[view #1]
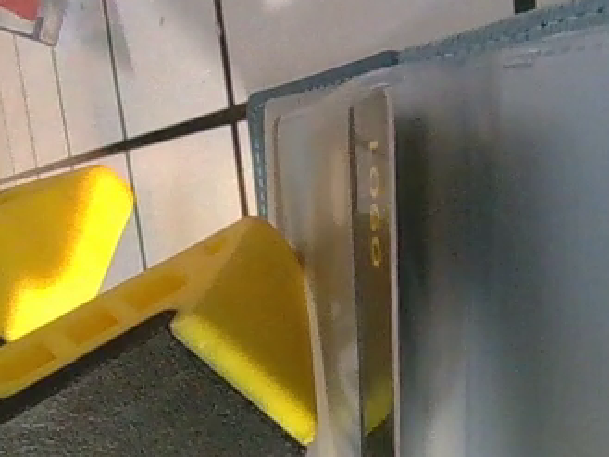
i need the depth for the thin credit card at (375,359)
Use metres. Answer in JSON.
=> {"value_m": 0.093}
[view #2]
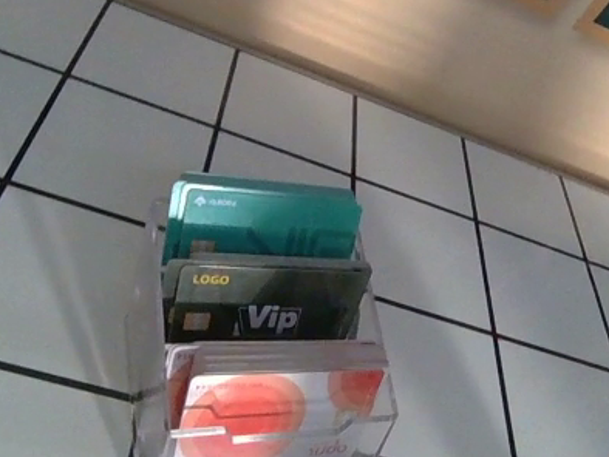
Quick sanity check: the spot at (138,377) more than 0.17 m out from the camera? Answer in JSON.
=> {"value": true}
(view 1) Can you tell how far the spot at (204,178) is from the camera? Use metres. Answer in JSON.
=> {"value_m": 0.209}
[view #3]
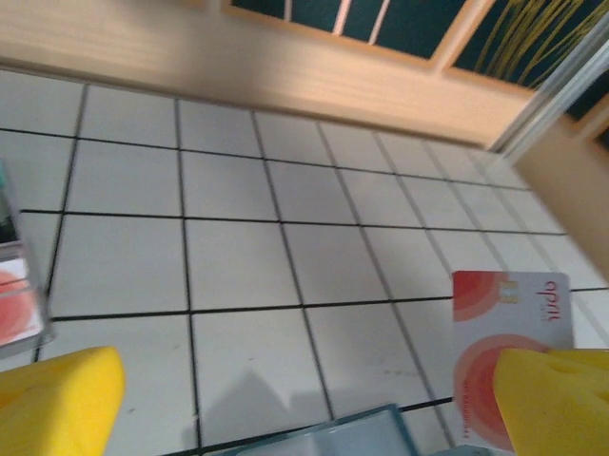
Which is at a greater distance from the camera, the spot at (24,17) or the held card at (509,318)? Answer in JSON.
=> {"value": "spot at (24,17)"}
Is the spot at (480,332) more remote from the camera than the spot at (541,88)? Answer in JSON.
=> {"value": false}
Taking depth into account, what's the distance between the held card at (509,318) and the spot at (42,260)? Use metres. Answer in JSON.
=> {"value_m": 0.321}
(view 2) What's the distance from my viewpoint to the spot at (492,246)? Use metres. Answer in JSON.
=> {"value_m": 0.441}
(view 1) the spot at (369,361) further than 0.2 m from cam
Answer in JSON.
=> {"value": false}
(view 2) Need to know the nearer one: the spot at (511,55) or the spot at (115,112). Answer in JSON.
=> {"value": "spot at (115,112)"}
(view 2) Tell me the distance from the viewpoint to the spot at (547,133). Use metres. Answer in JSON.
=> {"value_m": 0.559}
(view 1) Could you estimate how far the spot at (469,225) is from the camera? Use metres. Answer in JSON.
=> {"value_m": 0.106}
